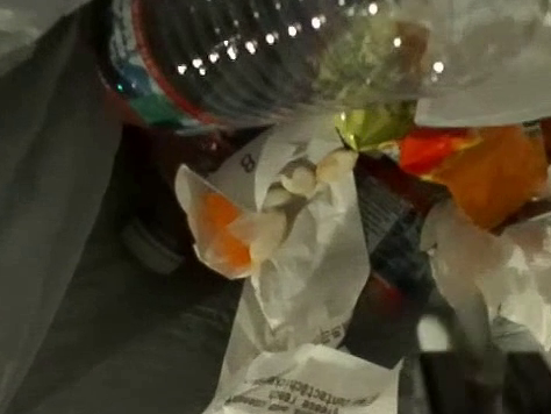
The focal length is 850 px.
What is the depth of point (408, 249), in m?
0.359
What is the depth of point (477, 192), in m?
0.303
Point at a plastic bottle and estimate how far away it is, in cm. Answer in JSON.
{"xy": [293, 11], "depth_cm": 23.3}
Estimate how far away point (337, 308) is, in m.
0.341
